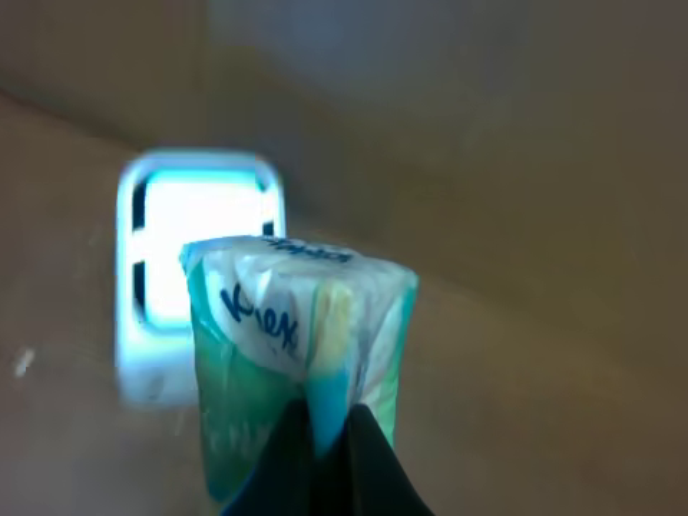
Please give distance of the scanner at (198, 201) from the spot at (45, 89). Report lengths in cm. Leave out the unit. 19.3
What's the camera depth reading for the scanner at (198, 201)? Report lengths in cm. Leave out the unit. 24.6
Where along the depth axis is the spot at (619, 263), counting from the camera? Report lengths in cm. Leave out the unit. 31.2
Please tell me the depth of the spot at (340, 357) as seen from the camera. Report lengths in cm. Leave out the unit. 8.4
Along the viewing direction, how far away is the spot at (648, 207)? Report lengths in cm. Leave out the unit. 26.9
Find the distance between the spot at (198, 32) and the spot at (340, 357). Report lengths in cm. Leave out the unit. 24.6
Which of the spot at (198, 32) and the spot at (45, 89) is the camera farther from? spot at (45, 89)
